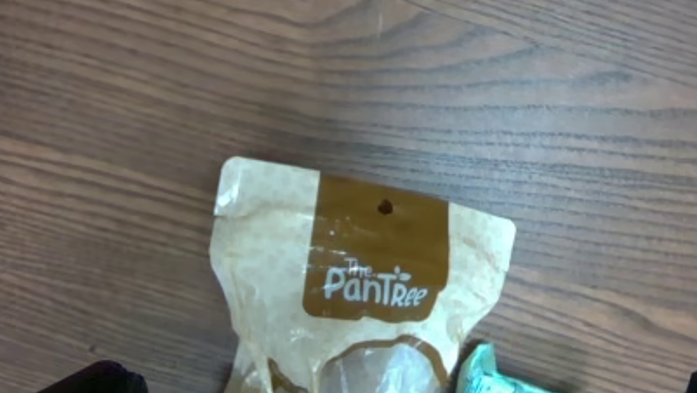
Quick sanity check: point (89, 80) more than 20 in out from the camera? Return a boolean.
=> False
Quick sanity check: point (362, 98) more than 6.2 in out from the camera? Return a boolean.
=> True
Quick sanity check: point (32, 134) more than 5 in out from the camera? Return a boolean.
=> True
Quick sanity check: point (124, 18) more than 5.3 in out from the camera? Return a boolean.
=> True
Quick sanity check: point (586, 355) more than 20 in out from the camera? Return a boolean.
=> False
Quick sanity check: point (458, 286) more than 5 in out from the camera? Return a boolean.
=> True
